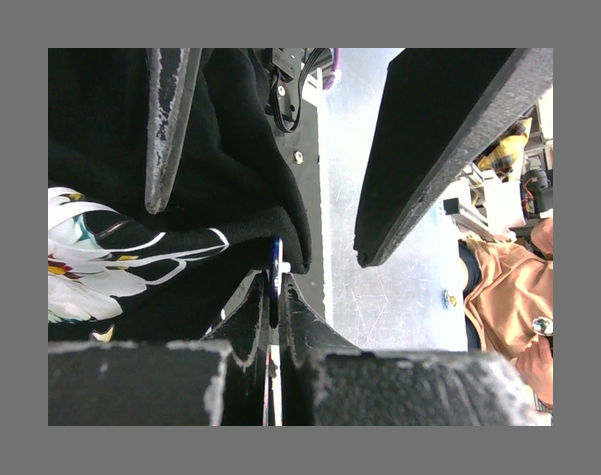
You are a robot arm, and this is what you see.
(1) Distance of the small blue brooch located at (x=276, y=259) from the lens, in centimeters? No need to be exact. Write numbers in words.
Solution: Twelve centimetres
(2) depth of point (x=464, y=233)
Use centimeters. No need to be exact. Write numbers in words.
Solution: Eighty-three centimetres
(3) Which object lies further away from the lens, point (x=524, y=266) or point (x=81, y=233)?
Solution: Point (x=524, y=266)
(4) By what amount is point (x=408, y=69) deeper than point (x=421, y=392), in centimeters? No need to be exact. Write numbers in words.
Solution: Eight centimetres
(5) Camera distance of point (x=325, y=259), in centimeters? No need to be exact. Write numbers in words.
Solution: Thirty-two centimetres
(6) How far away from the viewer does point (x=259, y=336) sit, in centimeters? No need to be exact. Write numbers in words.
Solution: Eight centimetres
